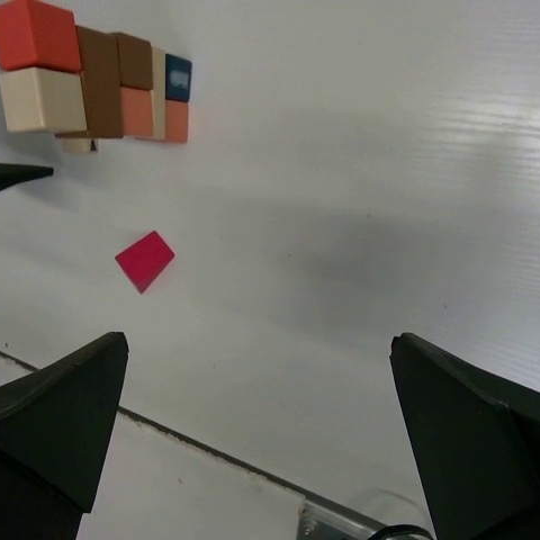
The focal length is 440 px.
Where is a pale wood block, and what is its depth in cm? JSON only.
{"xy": [42, 100], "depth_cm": 22.3}
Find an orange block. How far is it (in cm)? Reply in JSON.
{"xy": [177, 109], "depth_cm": 32.6}
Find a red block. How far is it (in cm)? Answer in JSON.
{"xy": [147, 258], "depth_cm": 37.2}
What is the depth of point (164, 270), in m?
0.39
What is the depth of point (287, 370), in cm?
35.3
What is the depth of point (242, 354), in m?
0.37
